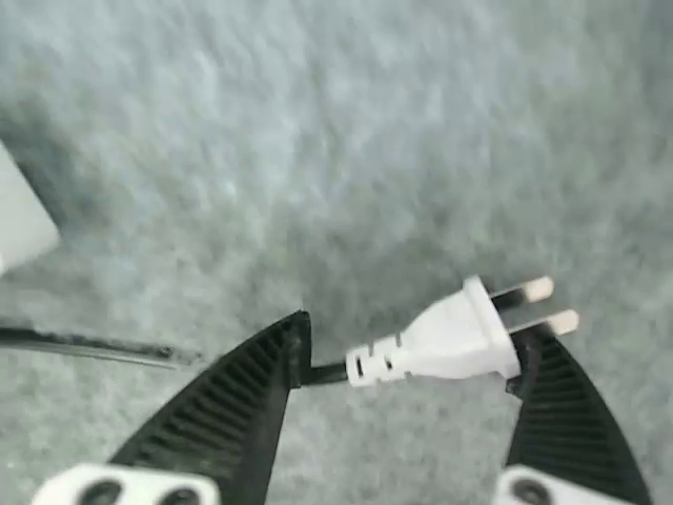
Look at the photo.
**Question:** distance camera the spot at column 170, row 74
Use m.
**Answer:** Depth: 0.102 m.

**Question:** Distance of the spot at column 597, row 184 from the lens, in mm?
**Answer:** It's 111 mm away.

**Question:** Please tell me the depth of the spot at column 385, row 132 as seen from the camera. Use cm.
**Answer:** Looks like 10.6 cm.

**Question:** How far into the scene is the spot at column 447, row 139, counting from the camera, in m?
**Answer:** That's 0.107 m.

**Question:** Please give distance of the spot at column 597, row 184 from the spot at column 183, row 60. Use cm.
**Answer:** I get 9.7 cm.

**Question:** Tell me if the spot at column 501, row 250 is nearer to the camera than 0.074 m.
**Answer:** No.

